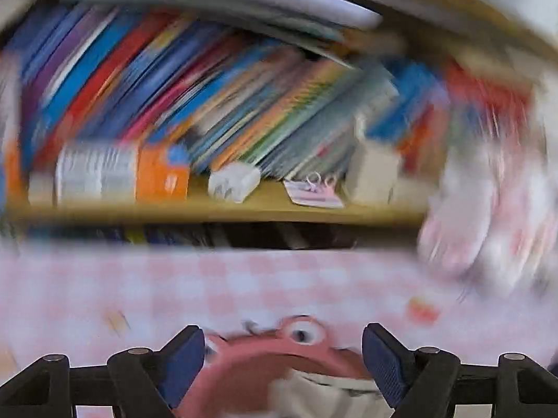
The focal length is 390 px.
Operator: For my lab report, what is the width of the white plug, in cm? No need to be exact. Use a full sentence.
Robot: The physical width of the white plug comes out to 6cm.
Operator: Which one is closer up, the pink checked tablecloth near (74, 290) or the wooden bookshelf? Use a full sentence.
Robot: Comparing the pink checked tablecloth and the wooden bookshelf, the smaller distance from the camera belongs to the pink checked tablecloth.
